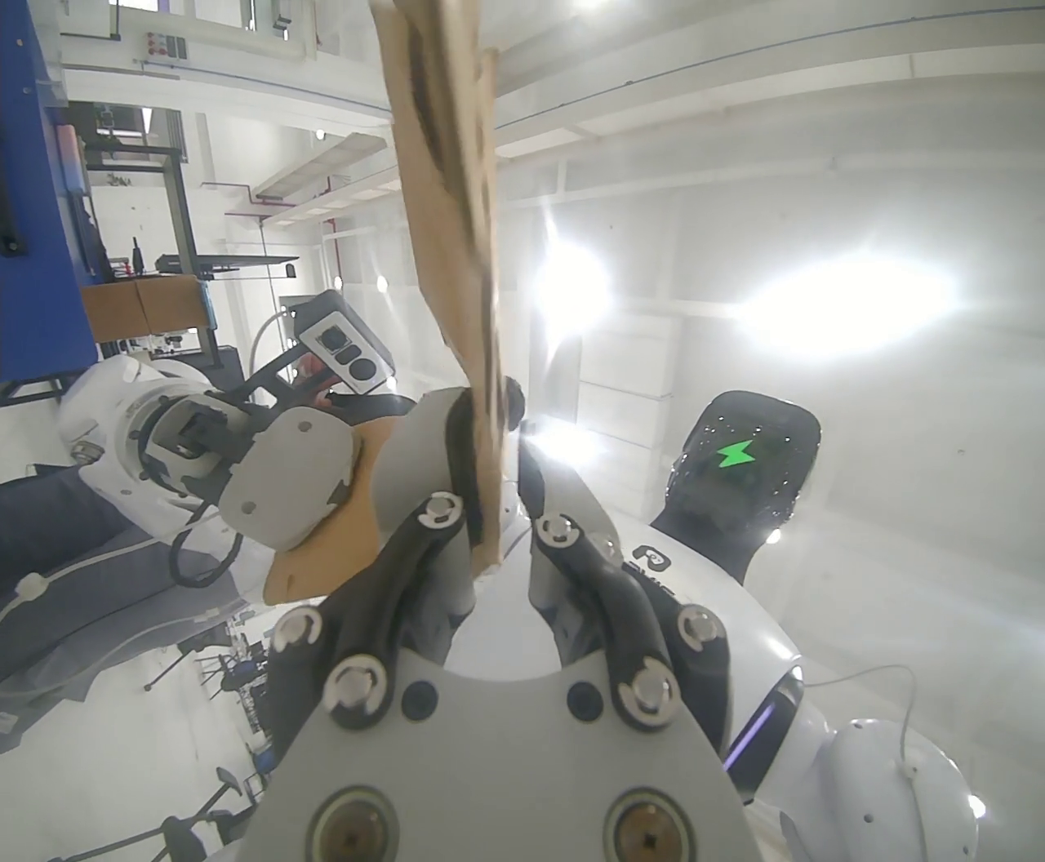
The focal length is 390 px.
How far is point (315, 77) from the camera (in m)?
4.947
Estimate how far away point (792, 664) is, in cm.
33.5
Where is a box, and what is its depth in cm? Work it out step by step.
Pixel: (165, 304)
Edge pixels: (144, 279), (151, 334)
Span in pixels = √((151 − 144)² + (334 − 279)²) = 55 px
True span ≈ 8.3 cm
Depth = focal length × true span ÷ span in pixels = 390 × 8.3 ÷ 55 = 58.9 cm
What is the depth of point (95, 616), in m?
0.525
